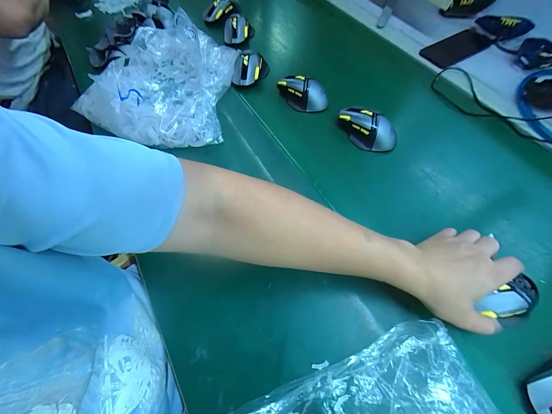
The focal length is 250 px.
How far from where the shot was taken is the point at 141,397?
27.7 centimetres

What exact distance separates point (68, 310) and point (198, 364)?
0.157 meters

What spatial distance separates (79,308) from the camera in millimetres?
264

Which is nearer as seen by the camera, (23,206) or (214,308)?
(23,206)

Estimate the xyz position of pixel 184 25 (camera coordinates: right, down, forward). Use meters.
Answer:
(-0.194, -0.385, 0.520)

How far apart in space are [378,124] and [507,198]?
13.72 inches

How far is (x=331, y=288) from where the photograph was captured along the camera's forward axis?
0.341m

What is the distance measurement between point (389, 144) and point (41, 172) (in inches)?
18.38

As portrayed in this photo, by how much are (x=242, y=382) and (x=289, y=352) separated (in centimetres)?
6.5

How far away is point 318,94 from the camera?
1.633 ft

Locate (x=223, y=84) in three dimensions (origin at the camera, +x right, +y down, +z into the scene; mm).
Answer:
(-118, -273, 547)

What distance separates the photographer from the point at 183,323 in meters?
0.329

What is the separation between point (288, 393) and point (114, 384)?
0.192 meters

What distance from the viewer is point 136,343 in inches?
12.15

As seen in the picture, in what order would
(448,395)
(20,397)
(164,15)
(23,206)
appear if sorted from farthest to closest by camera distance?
(164,15) → (448,395) → (20,397) → (23,206)

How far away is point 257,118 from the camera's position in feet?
1.684

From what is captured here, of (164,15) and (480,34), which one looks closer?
(480,34)

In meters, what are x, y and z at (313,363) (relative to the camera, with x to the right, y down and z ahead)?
(0.046, 0.191, 0.300)

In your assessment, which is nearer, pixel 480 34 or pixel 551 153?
pixel 551 153

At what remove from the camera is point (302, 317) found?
329 millimetres

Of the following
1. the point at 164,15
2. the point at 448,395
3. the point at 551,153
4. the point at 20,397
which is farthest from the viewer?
the point at 164,15

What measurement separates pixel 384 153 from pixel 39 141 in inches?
18.22

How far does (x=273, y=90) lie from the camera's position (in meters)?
0.552
